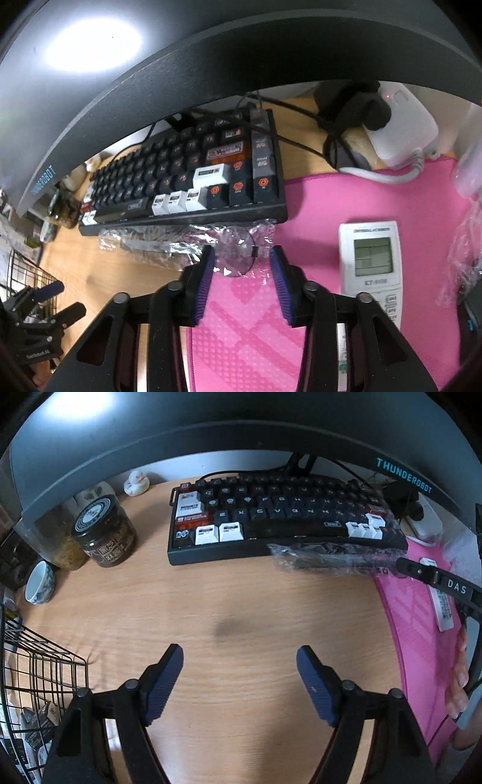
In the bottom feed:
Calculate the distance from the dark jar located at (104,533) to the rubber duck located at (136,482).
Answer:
143 mm
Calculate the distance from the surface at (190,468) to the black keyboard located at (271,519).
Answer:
186 mm
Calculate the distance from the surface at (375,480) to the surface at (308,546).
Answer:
277 mm
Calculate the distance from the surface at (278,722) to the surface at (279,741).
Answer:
19 mm
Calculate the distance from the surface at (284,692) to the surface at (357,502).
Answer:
240 mm
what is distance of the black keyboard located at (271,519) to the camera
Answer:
172 mm
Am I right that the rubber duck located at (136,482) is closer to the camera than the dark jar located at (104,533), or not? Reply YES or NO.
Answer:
NO
